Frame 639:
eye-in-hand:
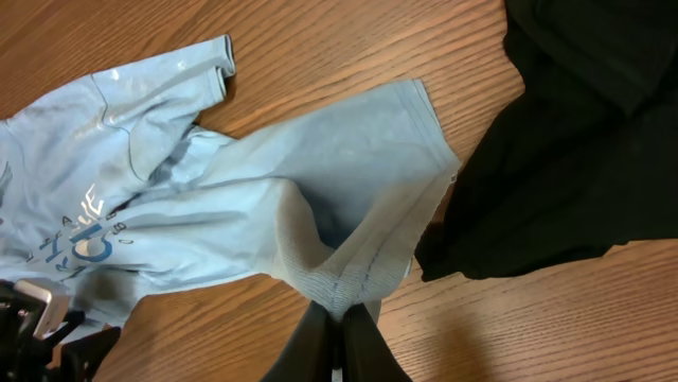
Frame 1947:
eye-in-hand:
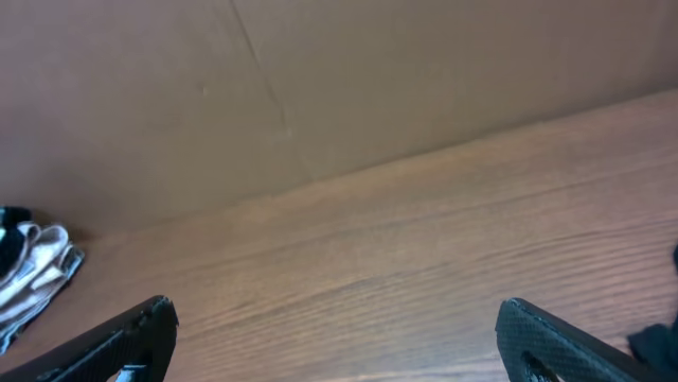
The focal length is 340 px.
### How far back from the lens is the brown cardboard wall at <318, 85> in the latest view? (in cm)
54.5 centimetres

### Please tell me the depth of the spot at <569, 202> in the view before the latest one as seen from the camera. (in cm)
25.0 centimetres

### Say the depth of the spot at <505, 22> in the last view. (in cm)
49.8 centimetres

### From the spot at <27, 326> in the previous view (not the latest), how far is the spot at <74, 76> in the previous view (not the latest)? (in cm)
26.8 centimetres

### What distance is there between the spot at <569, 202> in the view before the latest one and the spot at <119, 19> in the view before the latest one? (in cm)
46.1 centimetres

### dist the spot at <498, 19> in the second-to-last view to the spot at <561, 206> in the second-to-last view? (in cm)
15.7 centimetres

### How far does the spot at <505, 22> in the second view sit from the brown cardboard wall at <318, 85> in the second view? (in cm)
28.9 centimetres

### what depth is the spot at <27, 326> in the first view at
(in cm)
30.8 centimetres

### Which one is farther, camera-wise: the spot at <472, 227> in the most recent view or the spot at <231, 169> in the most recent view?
the spot at <231, 169> in the most recent view

